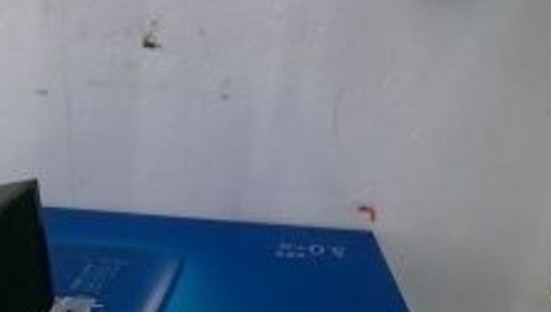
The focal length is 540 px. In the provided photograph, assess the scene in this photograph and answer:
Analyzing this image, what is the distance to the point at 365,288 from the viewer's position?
0.708 ft

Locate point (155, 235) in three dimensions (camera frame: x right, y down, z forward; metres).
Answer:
(-0.055, 0.037, 0.244)

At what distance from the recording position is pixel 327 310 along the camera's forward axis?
0.196 m

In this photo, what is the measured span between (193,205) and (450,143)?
0.425ft

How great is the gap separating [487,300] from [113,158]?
20.9 cm

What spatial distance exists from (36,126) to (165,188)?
0.068 m

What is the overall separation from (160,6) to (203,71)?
3.4 cm

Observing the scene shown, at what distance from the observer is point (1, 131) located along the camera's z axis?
0.257 metres

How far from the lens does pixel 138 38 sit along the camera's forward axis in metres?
0.249

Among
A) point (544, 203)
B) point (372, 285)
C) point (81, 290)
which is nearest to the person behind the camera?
point (81, 290)

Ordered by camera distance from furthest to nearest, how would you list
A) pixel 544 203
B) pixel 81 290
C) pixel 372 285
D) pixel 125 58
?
pixel 544 203 → pixel 125 58 → pixel 372 285 → pixel 81 290

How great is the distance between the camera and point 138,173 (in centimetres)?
26.4

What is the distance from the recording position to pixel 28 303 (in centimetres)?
8.7

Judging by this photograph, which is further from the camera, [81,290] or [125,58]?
[125,58]

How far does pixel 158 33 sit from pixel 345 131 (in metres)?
0.098

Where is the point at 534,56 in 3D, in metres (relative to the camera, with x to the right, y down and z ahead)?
(0.120, -0.046, 0.258)

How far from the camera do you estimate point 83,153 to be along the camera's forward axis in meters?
0.261

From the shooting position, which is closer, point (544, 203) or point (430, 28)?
point (430, 28)

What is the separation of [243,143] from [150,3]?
0.076 metres

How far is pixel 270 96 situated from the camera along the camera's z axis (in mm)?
257

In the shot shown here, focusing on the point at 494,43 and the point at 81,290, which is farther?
the point at 494,43

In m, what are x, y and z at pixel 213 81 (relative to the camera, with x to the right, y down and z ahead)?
(-0.029, -0.035, 0.255)

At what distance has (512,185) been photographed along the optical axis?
0.273m
